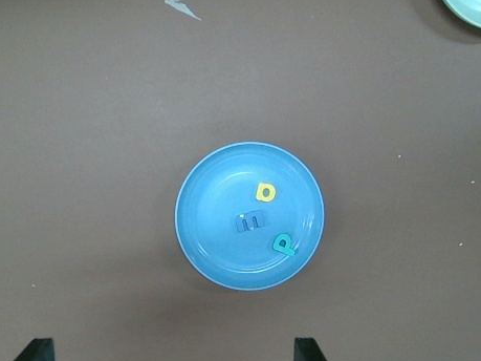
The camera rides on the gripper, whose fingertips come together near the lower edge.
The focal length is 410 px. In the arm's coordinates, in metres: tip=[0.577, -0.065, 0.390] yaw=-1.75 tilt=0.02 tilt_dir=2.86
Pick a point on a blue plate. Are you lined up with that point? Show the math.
Blue plate: pixel (198, 241)
Spot straight below the gripper: (194, 209)
Gap right in the image ≈ 0.005 m
Gap up in the image ≈ -0.045 m
Image right, in the arm's axes = (cos(yaw), sin(yaw)) = (cos(-1.75), sin(-1.75)) = (-0.178, -0.984)
Image up, in the arm's axes = (-sin(yaw), cos(yaw)) = (0.984, -0.178)
Move = gap right × image right + gap up × image up = 0.005 × (-0.178, -0.984) + (-0.045) × (0.984, -0.178) = (-0.045, 0.003) m
Target = tip + move = (0.577, -0.065) + (-0.045, 0.003) = (0.532, -0.062) m
Length of the move = √((-0.045)² + 0.003²) = 0.045 m
Lined up (within 0.02 m)? 0.045 ≥ 0.02, so no
